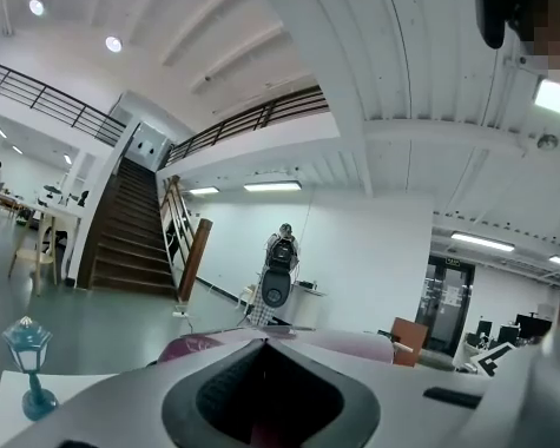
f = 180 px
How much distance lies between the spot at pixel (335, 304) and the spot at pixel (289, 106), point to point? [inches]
Approximately 123.7 in
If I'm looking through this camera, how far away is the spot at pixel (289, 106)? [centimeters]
Approximately 270.6 cm
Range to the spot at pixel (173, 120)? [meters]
Approximately 5.452 m
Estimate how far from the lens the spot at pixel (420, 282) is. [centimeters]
Approximately 198.8 cm
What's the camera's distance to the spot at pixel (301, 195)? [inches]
Approximately 134.1 in
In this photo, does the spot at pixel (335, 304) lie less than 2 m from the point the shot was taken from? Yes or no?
No
